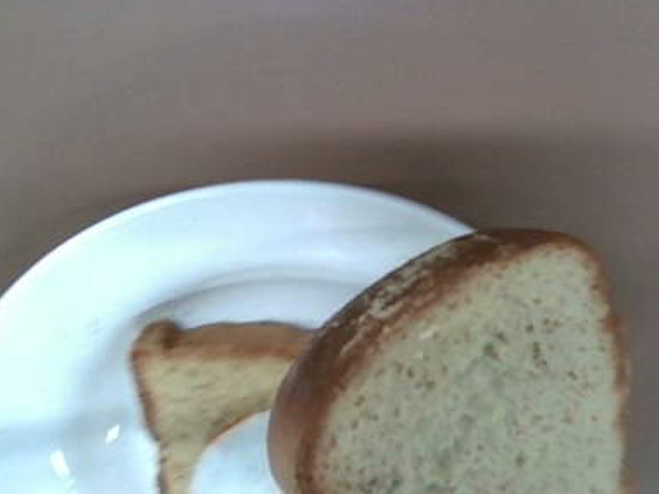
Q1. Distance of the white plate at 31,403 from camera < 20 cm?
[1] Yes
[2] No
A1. 2

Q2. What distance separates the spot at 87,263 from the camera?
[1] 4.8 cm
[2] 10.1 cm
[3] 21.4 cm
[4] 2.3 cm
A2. 3

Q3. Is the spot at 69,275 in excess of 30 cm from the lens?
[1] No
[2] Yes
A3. 1

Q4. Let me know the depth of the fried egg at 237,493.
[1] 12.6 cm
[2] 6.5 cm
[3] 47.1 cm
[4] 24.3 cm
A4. 4

